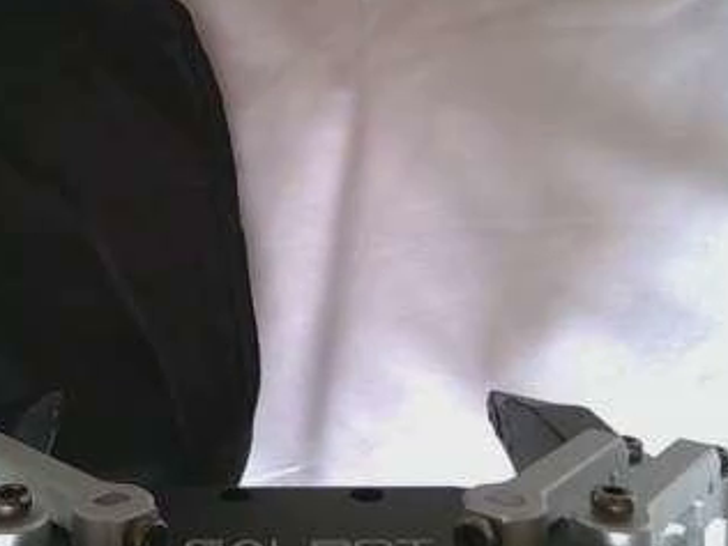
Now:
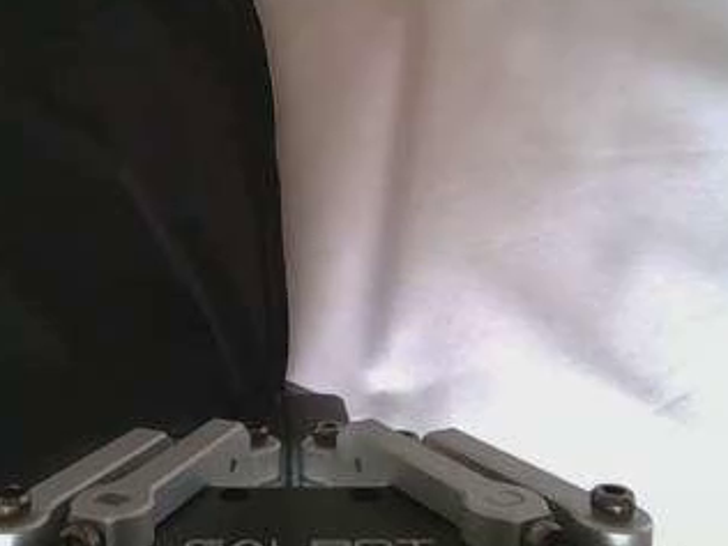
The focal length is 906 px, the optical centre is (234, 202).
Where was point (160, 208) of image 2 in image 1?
[120, 266]
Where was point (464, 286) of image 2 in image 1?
[399, 344]
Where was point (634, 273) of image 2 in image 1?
[553, 335]
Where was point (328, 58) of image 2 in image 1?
[278, 127]
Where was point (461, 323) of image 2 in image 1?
[397, 379]
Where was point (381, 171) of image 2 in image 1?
[325, 235]
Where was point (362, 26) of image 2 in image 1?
[310, 97]
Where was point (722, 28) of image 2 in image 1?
[630, 111]
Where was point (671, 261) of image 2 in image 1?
[585, 325]
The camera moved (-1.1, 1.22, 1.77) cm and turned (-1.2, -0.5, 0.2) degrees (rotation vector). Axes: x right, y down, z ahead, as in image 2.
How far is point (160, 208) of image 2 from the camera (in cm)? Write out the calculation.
Same point in image 1: (120, 266)
Lens distortion: small
With the camera's turn undone = (120, 266) rotated by (1.2, 0.5, -0.2) degrees = (128, 247)
Disparity in y = 247 - 208 = 39 px
Pixels from centre = 247 - 202 = 45 px
Depth = (focal length * move down - pixels from centre * move ahead) / disparity = (906 * 1.22 - 45 * 1.77) / 39 = (1105.32 - 79.65) / 39 = 1025.67 / 39 = 26.3 cm
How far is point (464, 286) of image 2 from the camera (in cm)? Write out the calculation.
Same point in image 1: (399, 344)
Lens distortion: small
With the camera's turn undone = (399, 344) rotated by (1.2, 0.5, -0.2) degrees = (407, 324)
Disparity in x = 407 - 464 = -57 px
Pixels from centre = 407 - 234 = 173 px
Depth = (focal length * move right - pixels from centre * move ahead) / disparity = (906 * (-1.1) - 173 * 1.77) / (-57) = (-996.6 - 306.21) / (-57) = -1302.81 / (-57) = 22.9 cm
